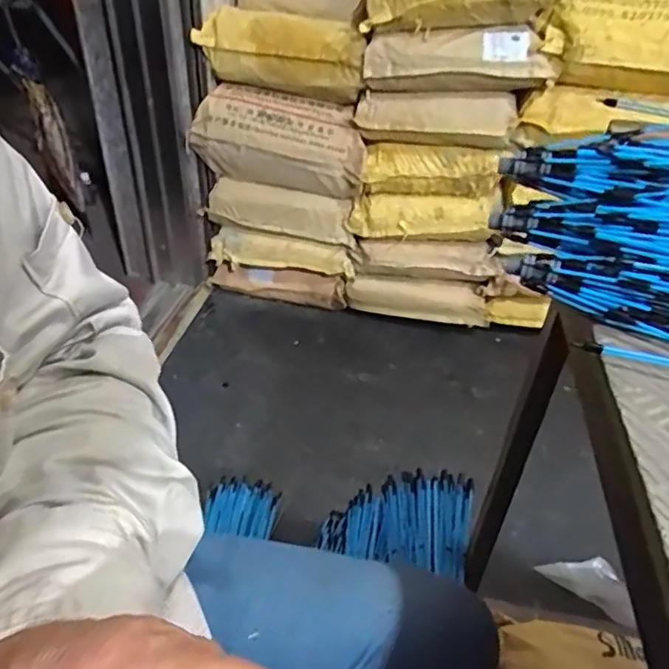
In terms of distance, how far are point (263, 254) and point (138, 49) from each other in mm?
581

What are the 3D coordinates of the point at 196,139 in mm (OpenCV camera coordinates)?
(-351, -496, 1413)

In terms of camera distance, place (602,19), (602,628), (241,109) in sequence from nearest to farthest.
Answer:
1. (602,628)
2. (602,19)
3. (241,109)

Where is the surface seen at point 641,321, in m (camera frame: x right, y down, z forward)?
(0.214, -0.009, 0.386)

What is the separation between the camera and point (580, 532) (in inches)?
41.54

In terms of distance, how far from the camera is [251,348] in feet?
5.002

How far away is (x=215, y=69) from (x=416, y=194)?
576 mm

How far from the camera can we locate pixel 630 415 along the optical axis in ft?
1.086

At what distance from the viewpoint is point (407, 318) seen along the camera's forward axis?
157.6 centimetres

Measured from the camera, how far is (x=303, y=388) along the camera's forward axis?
1.428 meters

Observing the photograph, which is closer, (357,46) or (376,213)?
(357,46)

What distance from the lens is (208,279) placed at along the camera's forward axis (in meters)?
1.644

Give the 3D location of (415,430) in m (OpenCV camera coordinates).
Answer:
(0.193, 0.230, 1.322)

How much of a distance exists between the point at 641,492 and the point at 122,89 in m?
1.471

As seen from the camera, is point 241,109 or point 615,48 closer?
point 615,48

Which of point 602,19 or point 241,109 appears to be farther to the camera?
point 241,109

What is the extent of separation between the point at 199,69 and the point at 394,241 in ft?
2.121

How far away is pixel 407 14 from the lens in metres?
1.170

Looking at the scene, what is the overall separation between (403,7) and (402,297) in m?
0.707

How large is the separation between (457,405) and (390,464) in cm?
25.0

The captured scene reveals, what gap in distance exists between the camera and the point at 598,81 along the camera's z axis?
50.32 inches

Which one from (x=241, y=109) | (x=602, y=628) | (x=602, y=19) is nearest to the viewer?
(x=602, y=628)

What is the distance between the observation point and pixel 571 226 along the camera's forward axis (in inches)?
15.68
